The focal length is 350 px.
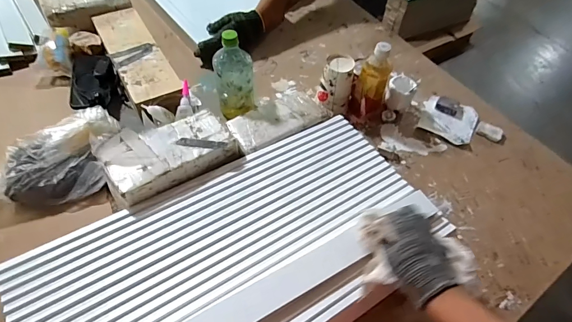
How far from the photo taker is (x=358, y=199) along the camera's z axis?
2.252ft

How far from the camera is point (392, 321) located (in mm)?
579

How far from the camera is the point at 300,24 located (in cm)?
107.2

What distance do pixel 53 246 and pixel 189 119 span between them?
1.014 ft

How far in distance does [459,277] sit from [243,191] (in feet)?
1.265

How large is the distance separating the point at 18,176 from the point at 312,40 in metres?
0.774

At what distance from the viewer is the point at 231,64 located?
0.710 m

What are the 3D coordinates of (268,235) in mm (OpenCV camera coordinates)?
(-31, 133, 634)

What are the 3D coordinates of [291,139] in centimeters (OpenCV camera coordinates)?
(1.2, -4.3, 73.0)

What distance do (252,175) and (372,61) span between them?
343mm

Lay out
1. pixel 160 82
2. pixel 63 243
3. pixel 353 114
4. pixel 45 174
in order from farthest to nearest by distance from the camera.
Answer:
pixel 353 114 → pixel 160 82 → pixel 45 174 → pixel 63 243

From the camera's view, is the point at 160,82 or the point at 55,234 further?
the point at 160,82

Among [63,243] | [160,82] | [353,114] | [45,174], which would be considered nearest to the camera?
[63,243]

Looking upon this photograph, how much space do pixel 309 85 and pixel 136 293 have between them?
23.90 inches

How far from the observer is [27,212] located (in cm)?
62.3

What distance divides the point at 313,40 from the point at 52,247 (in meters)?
0.809

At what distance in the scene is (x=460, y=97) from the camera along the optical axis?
2.974 feet

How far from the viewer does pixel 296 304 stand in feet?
1.846

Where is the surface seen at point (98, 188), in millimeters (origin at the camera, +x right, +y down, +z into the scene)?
(-350, 52, 662)

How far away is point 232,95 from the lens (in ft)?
2.478

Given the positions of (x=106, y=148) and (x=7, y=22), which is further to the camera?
(x=7, y=22)

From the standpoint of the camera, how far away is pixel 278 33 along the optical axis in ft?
3.407

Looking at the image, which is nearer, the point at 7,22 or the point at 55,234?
the point at 55,234
